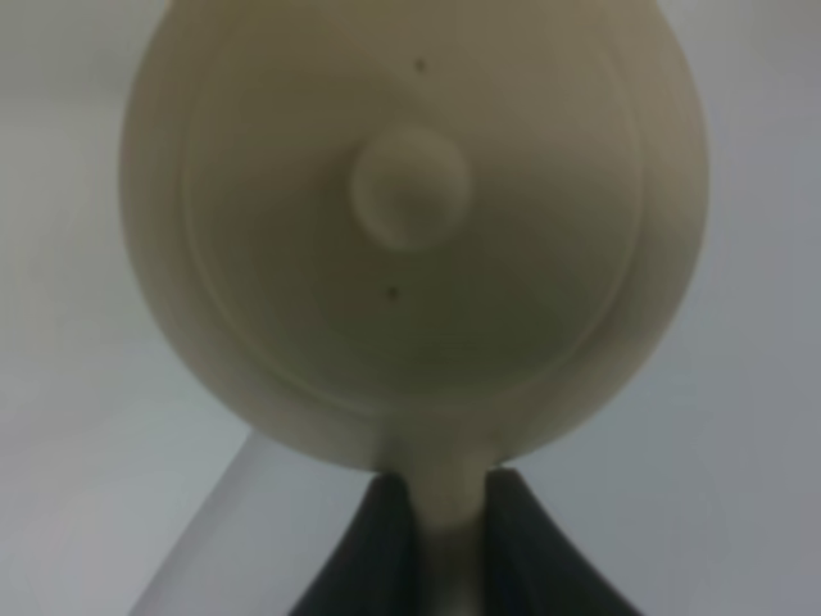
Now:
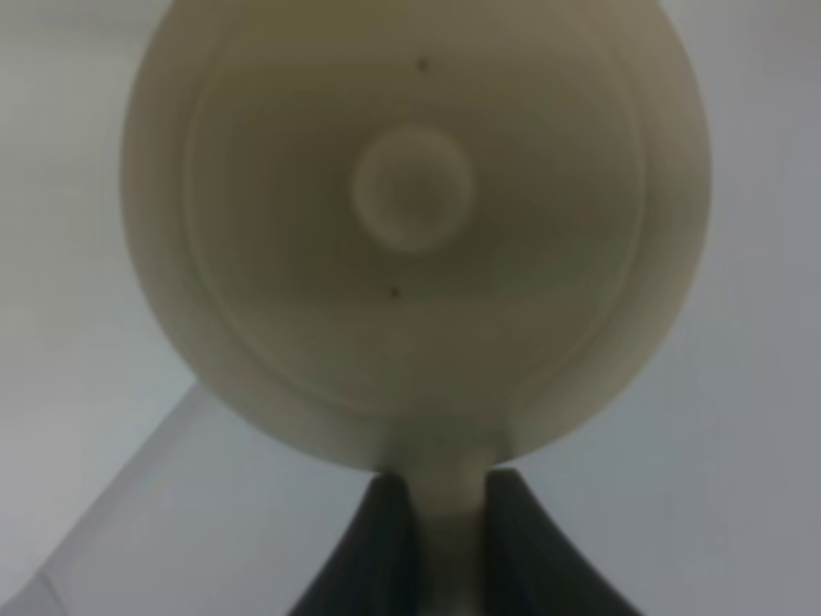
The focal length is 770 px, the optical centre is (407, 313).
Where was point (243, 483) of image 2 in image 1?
[304, 524]
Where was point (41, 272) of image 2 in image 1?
[96, 331]
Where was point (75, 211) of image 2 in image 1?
[121, 270]
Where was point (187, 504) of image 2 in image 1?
[254, 551]
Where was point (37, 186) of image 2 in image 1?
[85, 250]
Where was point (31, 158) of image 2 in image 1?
[77, 225]
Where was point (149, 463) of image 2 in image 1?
[214, 513]
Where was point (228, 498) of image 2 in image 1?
[292, 541]
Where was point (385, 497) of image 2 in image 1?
on the gripper
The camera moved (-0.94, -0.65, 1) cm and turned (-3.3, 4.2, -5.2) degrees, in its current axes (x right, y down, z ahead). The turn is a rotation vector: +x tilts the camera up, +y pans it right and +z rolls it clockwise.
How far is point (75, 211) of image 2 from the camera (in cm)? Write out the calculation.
Match in image 1: (121, 270)
Lens distortion: small
Without the rotation = (121, 270) rotated by (3.3, -4.2, 5.2) degrees = (60, 194)
Parallax in y = 194 − 211 = -17 px
Pixels from centre = 194 − 313 = -119 px
Depth = (focal length × move down − pixels from centre × move ahead) ÷ parallax = (770 × (-0.65) − (-119) × 1) ÷ (-17) = (-500.5 − (-119)) ÷ (-17) = -381.5 ÷ (-17) = 22.4 cm
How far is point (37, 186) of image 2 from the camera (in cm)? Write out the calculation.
Match in image 1: (85, 250)
Lens distortion: small
Without the rotation = (85, 250) rotated by (3.3, -4.2, 5.2) degrees = (23, 169)
Parallax in y = 169 − 186 = -17 px
Pixels from centre = 169 − 313 = -144 px
Depth = (focal length × move down − pixels from centre × move ahead) ÷ parallax = (770 × (-0.65) − (-144) × 1) ÷ (-17) = (-500.5 − (-144)) ÷ (-17) = -356.5 ÷ (-17) = 21.0 cm
